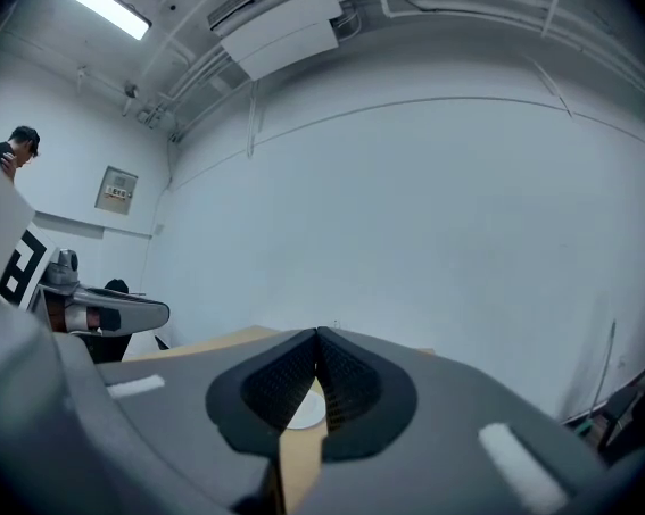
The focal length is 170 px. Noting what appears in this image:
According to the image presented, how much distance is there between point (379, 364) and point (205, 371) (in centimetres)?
6.8

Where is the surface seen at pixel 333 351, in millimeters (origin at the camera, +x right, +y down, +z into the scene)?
(6, 52, 88)

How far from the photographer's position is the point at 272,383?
67 mm

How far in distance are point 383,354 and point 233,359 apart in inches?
2.62

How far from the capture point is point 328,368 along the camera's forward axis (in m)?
0.09

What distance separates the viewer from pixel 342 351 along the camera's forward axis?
8.0cm

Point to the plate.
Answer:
(306,408)

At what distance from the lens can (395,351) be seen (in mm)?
73

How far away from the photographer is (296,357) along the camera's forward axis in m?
0.09

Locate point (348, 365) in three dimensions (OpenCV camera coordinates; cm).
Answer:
(1.2, 5.2, 7.5)

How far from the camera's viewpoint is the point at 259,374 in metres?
0.06

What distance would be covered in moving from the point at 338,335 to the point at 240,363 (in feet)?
0.18

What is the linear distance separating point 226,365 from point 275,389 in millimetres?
27

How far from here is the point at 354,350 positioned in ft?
0.25

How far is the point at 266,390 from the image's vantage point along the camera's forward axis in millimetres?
64
